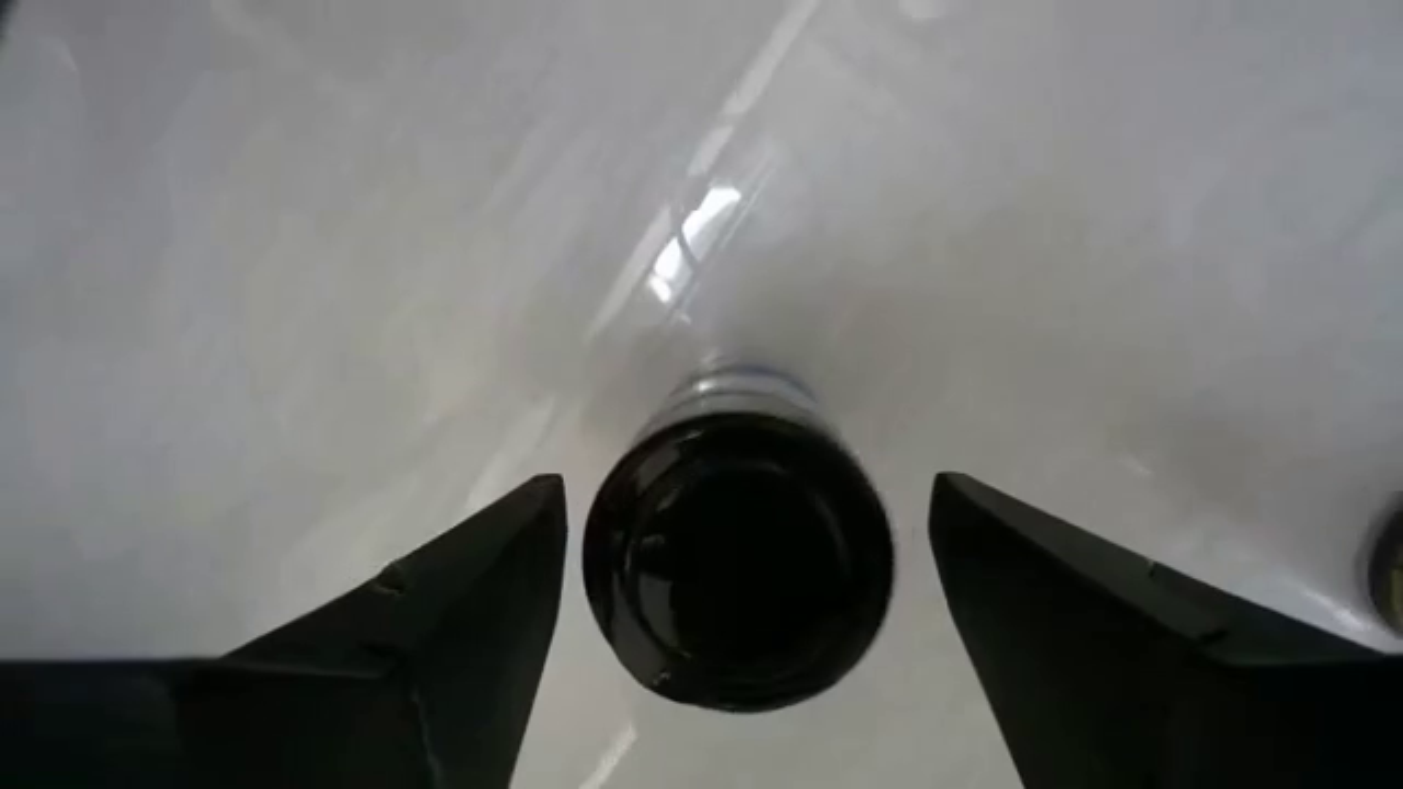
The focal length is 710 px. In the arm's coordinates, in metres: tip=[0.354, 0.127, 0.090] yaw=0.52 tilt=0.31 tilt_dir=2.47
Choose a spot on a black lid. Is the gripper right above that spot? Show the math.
Black lid: at (735, 559)
Going straight down, the gripper lands at: (769, 513)
Gap right in the picture ≈ -0.004 m
Gap up in the picture ≈ -0.003 m
Picture right, in the arm's axes = (cos(yaw), sin(yaw)) = (cos(0.52), sin(0.52)) = (0.868, 0.497)
Picture up, in the arm's axes = (-sin(yaw), cos(yaw)) = (-0.497, 0.868)
Move = gap right × picture right + gap up × picture up = -0.004 × (0.868, 0.497) + (-0.003) × (-0.497, 0.868) = (-0.002, -0.005) m
New position = tip + move = (0.354, 0.127) + (-0.002, -0.005) = (0.352, 0.122) m
Distance to move = √((-0.002)² + (-0.005)²) = 0.005 m
Lined up (within 0.02 m)? 0.005 < 0.02, so yes
